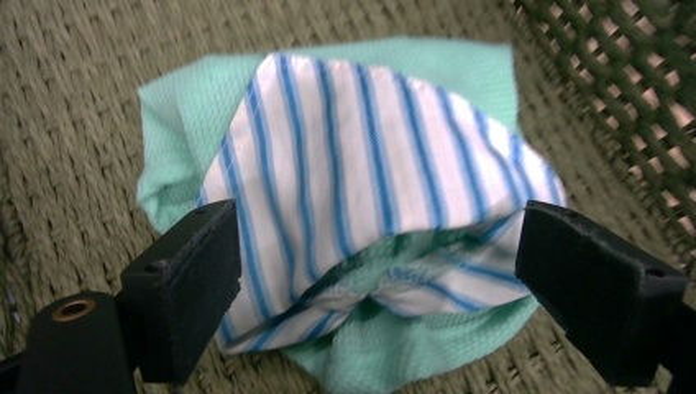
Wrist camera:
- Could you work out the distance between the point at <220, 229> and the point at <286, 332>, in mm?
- 50mm or so.
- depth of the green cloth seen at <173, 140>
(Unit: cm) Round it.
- 14cm.
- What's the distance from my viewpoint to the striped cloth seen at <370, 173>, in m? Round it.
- Estimated at 0.12m.
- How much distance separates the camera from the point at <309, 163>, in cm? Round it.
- Looks like 13cm.
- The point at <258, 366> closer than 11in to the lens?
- Yes
